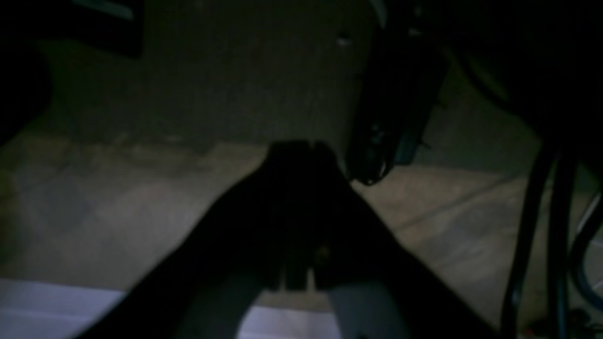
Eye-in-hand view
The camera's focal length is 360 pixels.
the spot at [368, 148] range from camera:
63.1cm
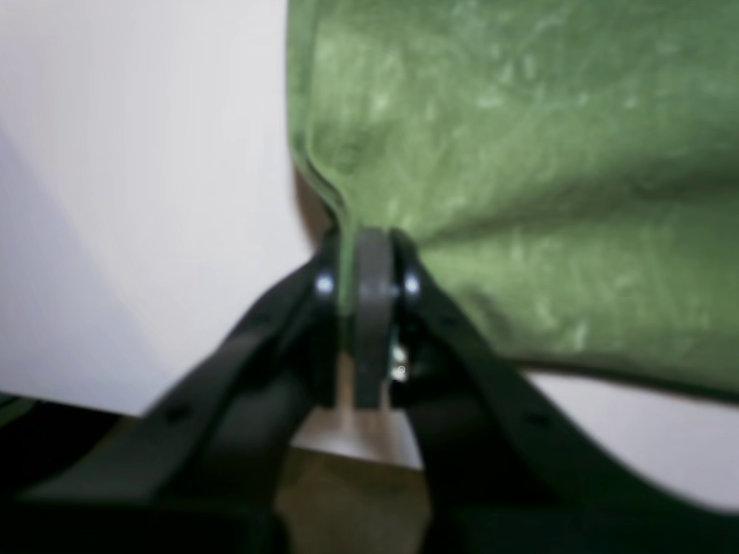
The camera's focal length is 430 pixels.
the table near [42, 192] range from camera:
15.8cm
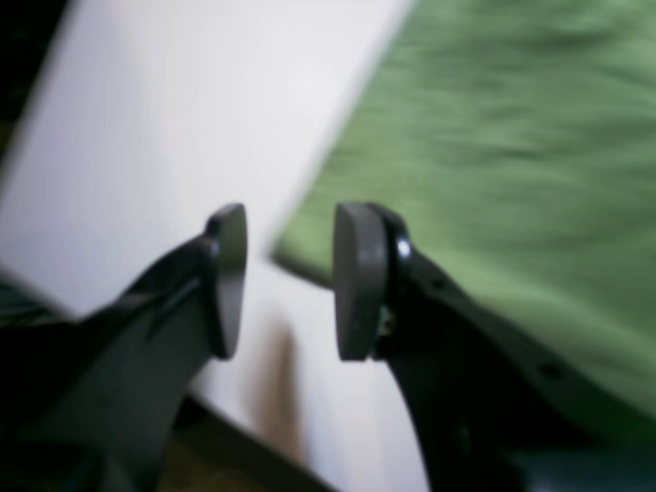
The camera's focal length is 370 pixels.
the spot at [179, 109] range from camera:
20.4cm
